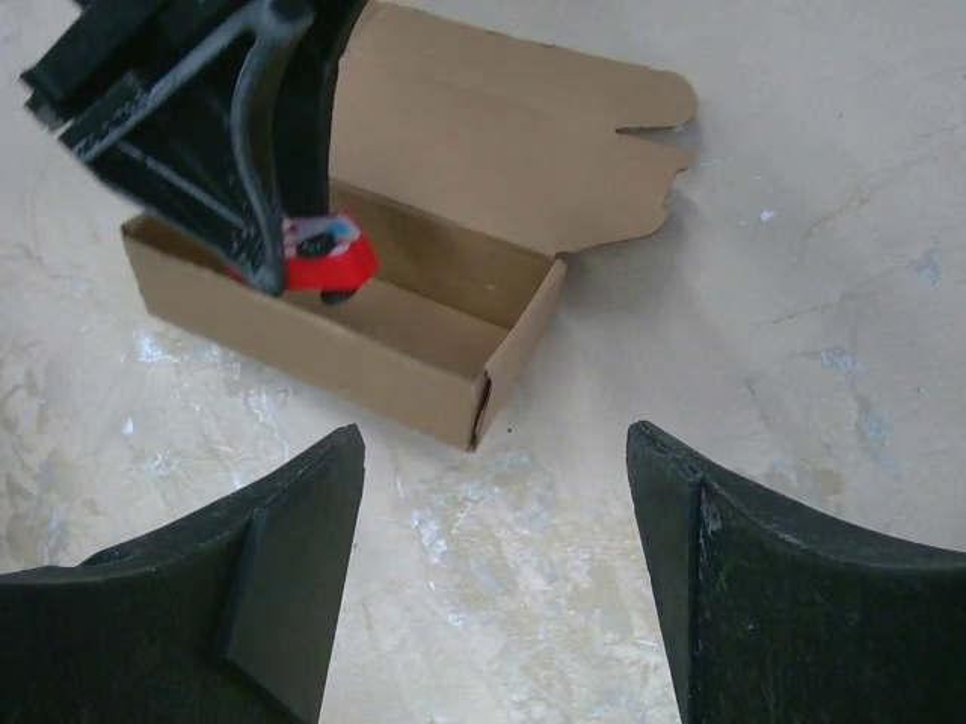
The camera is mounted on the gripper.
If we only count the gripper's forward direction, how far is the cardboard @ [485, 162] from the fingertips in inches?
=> 8.3 inches
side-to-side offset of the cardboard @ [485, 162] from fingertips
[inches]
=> Left 0.1 inches
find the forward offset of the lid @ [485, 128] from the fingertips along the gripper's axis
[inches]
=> 9.3 inches
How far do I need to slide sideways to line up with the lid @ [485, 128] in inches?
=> Left 0.1 inches
